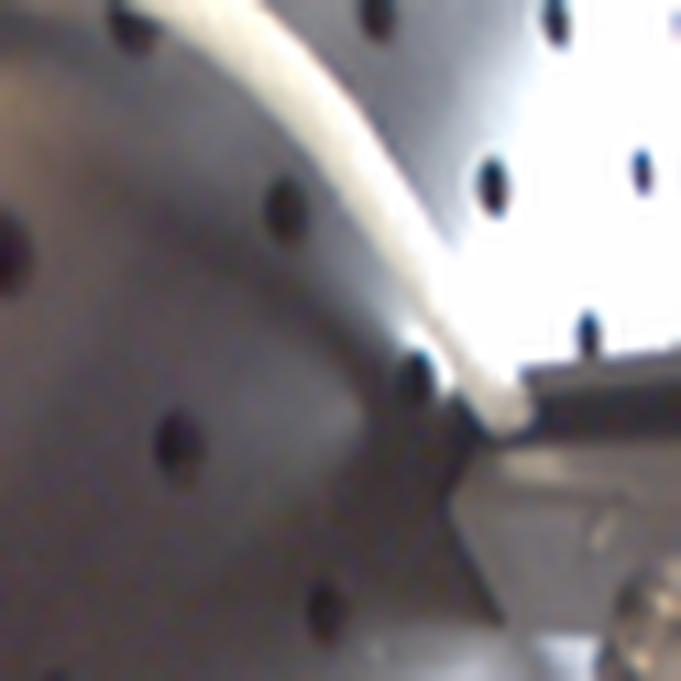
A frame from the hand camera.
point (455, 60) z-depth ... 15.2 cm.
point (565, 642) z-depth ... 16.1 cm.
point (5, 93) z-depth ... 11.1 cm.
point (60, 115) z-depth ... 11.5 cm.
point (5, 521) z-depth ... 10.9 cm.
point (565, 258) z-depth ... 16.4 cm.
